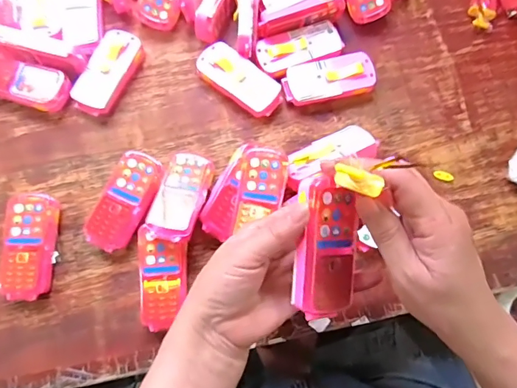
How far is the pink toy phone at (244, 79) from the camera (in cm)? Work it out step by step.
Edge pixels: (201, 52), (277, 107)
Real span across the line of sight ≈ 10.6 cm
Apparent span = √((277 - 201)² + (107 - 52)²) = 94 px
Focal length ≈ 430 px
Distance = focal length · real span / apparent span = 430 · 10.6 / 94 = 48.5 cm
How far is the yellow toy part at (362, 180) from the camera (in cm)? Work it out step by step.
Edge pixels: (334, 170), (384, 187)
Real span across the line of sight ≈ 3.2 cm
Apparent span = √((384 - 334)² + (187 - 170)²) = 53 px
Distance = focal length · real span / apparent span = 430 · 3.2 / 53 = 26.0 cm
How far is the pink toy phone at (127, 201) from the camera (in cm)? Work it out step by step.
Edge pixels: (149, 155), (98, 248)
Real span across the line of sight ≈ 11.0 cm
Apparent span = √((149 - 98)² + (248 - 155)²) = 106 px
Distance = focal length · real span / apparent span = 430 · 11.0 / 106 = 44.6 cm
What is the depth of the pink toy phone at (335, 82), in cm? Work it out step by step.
Edge pixels: (283, 90), (375, 69)
Real span across the line of sight ≈ 10.7 cm
Apparent span = √((375 - 283)² + (90 - 69)²) = 94 px
Distance = focal length · real span / apparent span = 430 · 10.7 / 94 = 48.9 cm
